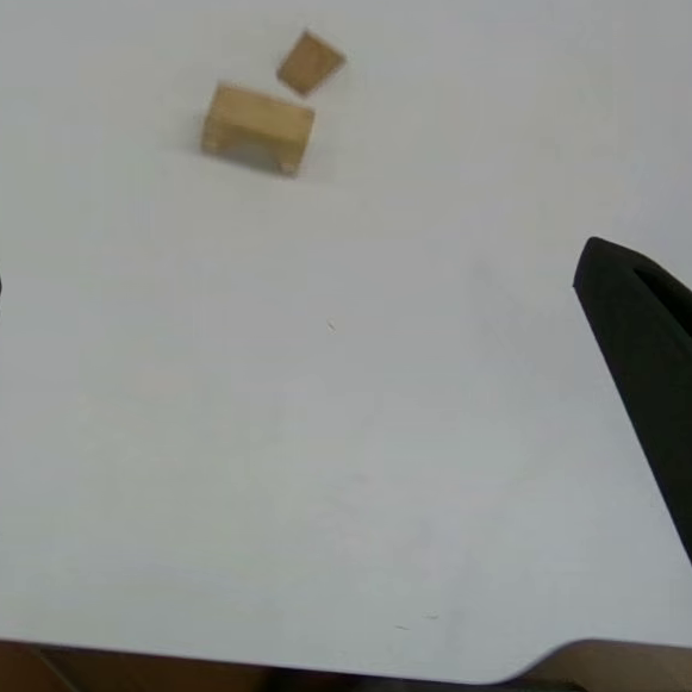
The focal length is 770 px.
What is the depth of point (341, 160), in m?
0.465
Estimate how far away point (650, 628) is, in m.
0.376
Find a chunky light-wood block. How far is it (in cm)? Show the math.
Location: (249, 116)
Edges: (206, 114), (307, 144)
Size in pixels = √((307 − 206)² + (144 − 114)²) = 105 px
Actual size ≈ 5.9 cm
Depth = focal length × actual size ÷ size in pixels = 770 × 5.9 ÷ 105 = 43.3 cm
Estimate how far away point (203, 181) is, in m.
0.446
